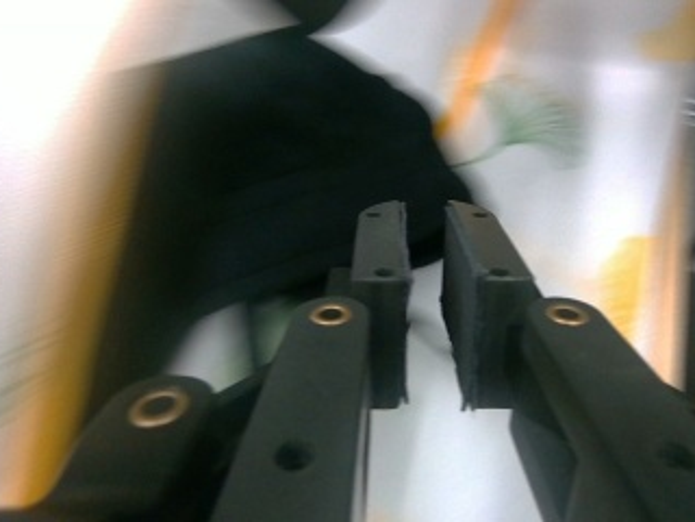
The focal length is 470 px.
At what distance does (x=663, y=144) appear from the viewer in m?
0.174

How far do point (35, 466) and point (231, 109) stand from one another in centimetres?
14.6

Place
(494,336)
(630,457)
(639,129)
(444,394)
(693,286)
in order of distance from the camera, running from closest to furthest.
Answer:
(630,457) < (494,336) < (444,394) < (639,129) < (693,286)

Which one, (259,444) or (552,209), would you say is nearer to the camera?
(259,444)

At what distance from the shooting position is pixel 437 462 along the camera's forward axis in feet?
0.429

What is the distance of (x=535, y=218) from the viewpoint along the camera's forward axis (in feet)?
0.551

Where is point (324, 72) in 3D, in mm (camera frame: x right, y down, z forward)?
(-10, -86, 217)

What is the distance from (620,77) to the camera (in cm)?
19.6

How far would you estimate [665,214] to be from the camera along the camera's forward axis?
159 millimetres

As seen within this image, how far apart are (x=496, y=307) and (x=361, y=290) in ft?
0.077

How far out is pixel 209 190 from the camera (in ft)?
0.614

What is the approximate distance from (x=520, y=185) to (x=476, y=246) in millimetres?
101

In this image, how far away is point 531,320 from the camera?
7.0 cm

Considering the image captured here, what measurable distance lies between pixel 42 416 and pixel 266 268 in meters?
0.082

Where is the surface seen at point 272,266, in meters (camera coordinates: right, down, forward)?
(-0.026, 0.002, 0.171)

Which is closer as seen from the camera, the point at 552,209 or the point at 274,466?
the point at 274,466

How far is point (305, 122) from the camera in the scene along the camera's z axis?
0.664 feet

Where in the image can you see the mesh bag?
(585, 164)
